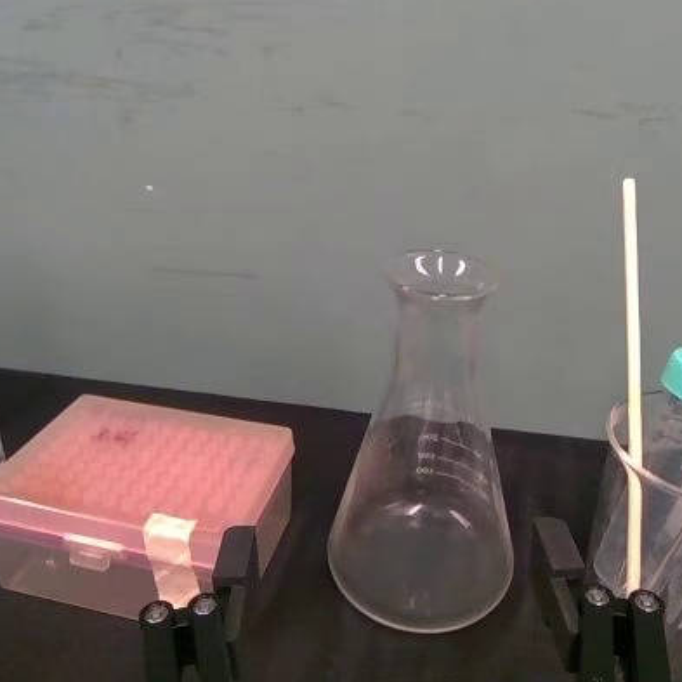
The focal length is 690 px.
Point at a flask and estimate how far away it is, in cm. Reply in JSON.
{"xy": [422, 455], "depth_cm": 26.7}
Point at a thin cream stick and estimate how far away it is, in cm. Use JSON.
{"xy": [634, 365], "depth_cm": 27.1}
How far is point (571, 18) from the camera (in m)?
0.544
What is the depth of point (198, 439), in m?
0.316
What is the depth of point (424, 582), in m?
0.282
